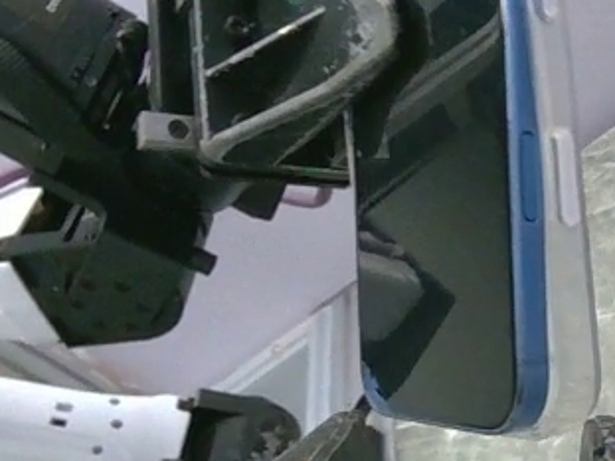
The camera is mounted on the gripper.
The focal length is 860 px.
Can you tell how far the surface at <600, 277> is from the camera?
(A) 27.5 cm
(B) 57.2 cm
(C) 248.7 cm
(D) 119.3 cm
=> B
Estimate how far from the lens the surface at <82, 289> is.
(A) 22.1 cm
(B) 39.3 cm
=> B
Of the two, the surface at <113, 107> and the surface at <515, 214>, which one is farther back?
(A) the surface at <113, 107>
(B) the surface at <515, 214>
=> A
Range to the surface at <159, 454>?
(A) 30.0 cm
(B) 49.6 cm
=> B
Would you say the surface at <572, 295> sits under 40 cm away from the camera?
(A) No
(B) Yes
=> B
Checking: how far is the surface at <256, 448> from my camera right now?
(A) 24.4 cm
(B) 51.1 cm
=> B
